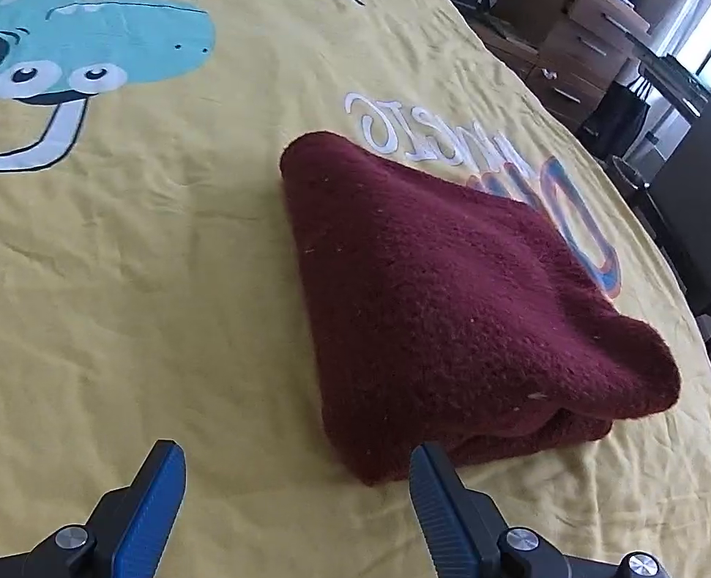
Can you see a dark red knitted garment? Answer yes or no.

Yes

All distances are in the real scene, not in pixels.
how far is it the spot at x=170, y=352 to the spot at x=561, y=512

29.7 centimeters

Find a yellow bedspread. Give the pixel, then the depth in cm. (Use "NOT_FOUND" if it's out of view.)

x=34, y=315, 22.7 centimeters

